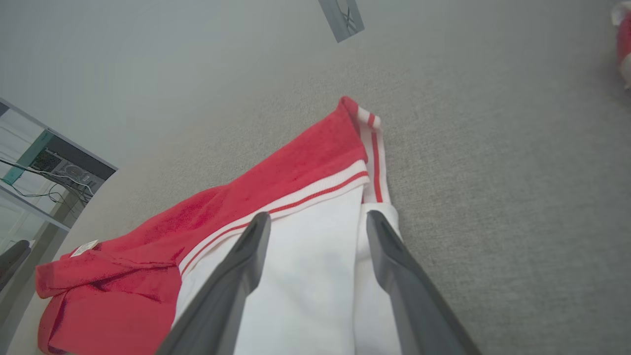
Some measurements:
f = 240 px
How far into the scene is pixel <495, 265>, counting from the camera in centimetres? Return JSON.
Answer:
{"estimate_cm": 11.2}
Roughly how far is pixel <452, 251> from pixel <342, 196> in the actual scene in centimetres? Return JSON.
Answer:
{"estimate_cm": 6.5}
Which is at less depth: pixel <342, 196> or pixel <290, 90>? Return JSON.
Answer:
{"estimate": "pixel <342, 196>"}
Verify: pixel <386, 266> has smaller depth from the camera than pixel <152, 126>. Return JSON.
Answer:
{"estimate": true}
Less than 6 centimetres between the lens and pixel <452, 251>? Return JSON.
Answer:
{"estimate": false}
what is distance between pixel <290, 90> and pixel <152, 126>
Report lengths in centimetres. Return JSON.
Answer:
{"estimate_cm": 72.3}
